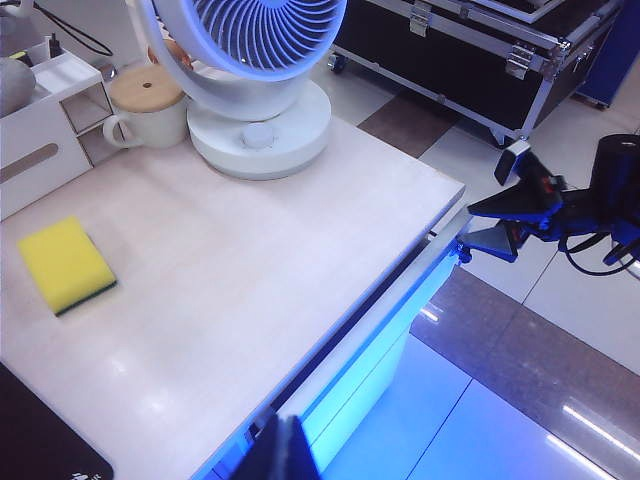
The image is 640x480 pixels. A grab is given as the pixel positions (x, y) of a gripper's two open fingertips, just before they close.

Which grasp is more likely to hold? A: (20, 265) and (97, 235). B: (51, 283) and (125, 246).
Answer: A

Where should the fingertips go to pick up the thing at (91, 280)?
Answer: [[29, 288], [107, 249]]

